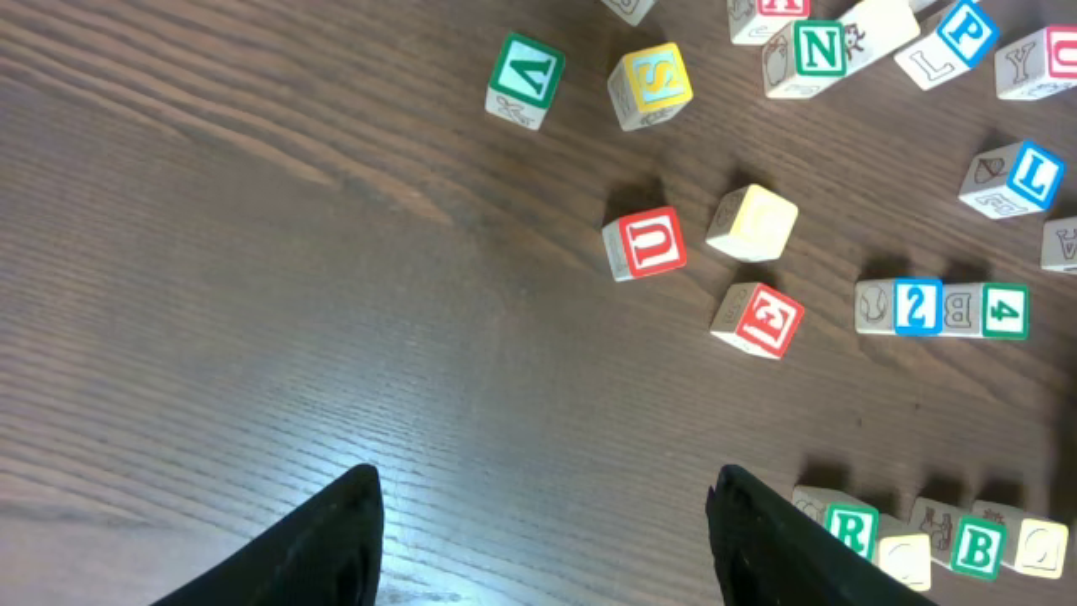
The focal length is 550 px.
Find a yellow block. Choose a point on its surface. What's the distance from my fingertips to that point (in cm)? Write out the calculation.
Where the fingertips would meet: pixel (536, 497), depth ≈ 9.5 cm
Yellow block: pixel (657, 69), depth ≈ 26.8 cm
Forward = object depth - fingertip depth = 26.8 - 9.5 = 17.3 cm
Right of the fingertips ≈ 5.7 cm
Down from the fingertips ≈ -14.9 cm
Straight-line distance = sqrt(forward^2 + right^2 + down^2) = sqrt(17.3^2 + 5.7^2 + (-14.9)^2) = 23.5 cm
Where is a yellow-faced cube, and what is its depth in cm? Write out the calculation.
Location: (753, 221)
Opposite edges: (718, 207), (786, 241)
Apparent size = sqrt((786 - 718)^2 + (241 - 207)^2) = 76 px
Physical size ≈ 3.9 cm
Depth = focal length * physical size / apparent size = 550 * 3.9 / 76 = 28.2 cm
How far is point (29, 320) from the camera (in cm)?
25.4
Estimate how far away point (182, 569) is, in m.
0.262
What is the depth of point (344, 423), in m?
0.274
